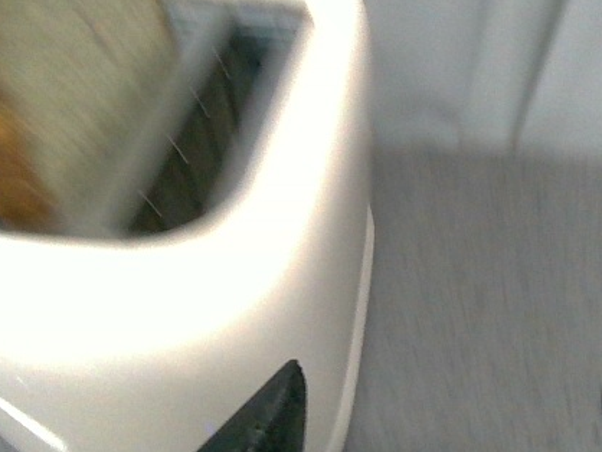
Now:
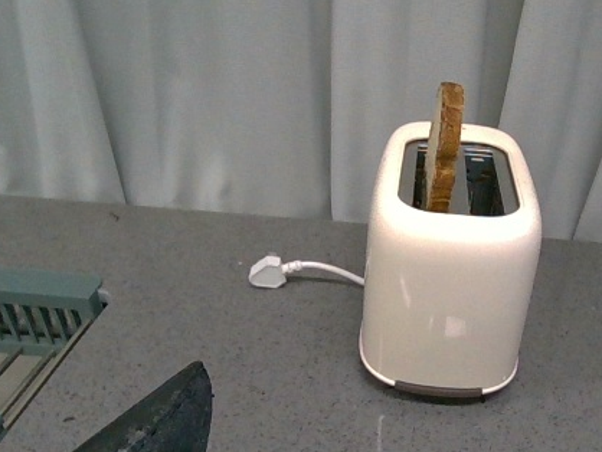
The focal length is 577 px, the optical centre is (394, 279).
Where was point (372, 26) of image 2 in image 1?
out of view
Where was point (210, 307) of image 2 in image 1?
out of view
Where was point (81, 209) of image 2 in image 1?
out of view
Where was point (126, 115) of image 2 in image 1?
out of view
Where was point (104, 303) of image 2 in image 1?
out of view
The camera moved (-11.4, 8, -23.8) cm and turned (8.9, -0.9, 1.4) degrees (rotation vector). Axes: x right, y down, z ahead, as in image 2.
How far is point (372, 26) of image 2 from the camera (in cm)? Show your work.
Same point in image 1: out of view, so can't triangulate
Depth ≈ 60.1 cm
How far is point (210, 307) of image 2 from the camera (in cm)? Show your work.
Same point in image 1: out of view, so can't triangulate
Depth ≈ 57.1 cm
